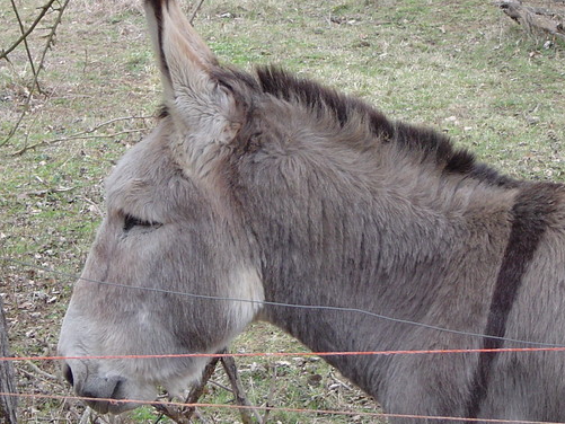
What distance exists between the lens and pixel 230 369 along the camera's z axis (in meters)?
3.18

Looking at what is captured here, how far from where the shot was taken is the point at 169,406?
3.03 metres

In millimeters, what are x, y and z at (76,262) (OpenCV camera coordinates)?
(-1651, 402, 6208)

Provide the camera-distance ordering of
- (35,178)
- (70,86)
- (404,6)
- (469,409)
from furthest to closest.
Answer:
(404,6), (70,86), (35,178), (469,409)

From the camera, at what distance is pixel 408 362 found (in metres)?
2.54

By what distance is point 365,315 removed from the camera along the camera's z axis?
8.76ft

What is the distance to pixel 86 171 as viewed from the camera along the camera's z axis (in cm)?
807

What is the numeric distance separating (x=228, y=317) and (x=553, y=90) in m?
9.34

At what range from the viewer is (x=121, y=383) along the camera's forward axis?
2.64 m

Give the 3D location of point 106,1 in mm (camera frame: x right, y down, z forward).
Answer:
(-3262, -3903, 14355)

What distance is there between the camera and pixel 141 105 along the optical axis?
32.6 ft

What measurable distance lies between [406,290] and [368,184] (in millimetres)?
371

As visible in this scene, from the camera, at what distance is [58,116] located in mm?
9709

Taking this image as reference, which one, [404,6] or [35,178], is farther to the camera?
[404,6]

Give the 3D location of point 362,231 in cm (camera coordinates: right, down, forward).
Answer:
(26, 6, 262)

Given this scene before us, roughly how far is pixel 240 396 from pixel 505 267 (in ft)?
4.16

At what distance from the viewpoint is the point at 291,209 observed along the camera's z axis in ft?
8.51

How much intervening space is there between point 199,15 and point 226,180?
40.2ft

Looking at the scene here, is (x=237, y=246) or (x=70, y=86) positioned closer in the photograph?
(x=237, y=246)

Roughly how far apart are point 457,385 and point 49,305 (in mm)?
3976

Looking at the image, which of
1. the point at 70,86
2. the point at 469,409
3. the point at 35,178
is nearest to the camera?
the point at 469,409

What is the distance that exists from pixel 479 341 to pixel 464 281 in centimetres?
19

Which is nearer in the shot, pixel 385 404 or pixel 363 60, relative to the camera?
pixel 385 404
